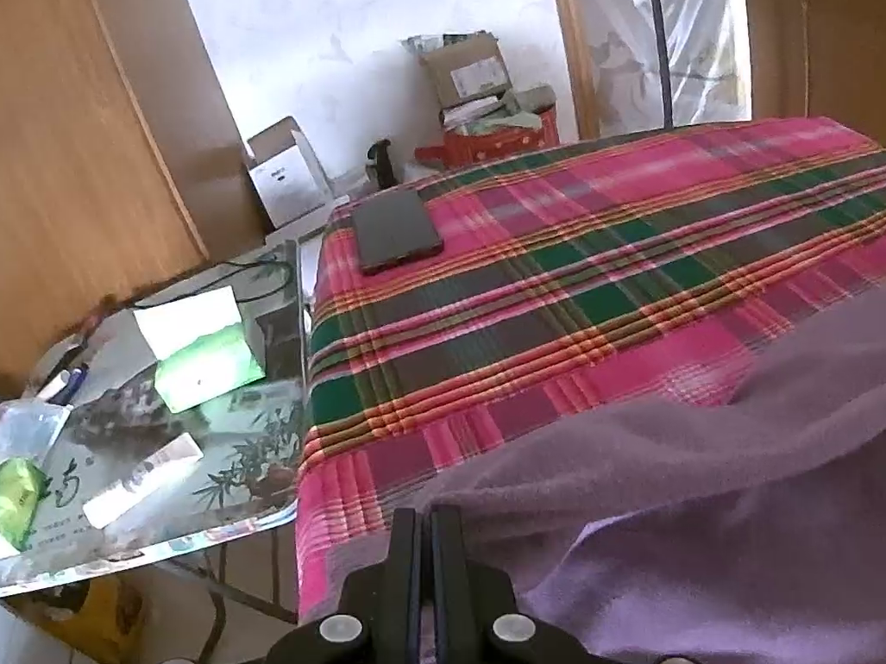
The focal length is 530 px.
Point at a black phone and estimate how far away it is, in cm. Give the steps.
Location: (399, 229)
Endpoints: (355, 239), (430, 217)
Span in the image = √((430 − 355)² + (239 − 217)²) = 78 px
Real span ≈ 7.8 cm
Distance from the camera = focal length × real span / span in the image = 530 × 7.8 / 78 = 53.0 cm
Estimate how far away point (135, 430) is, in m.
0.608
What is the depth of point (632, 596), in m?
0.197
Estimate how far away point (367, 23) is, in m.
1.168
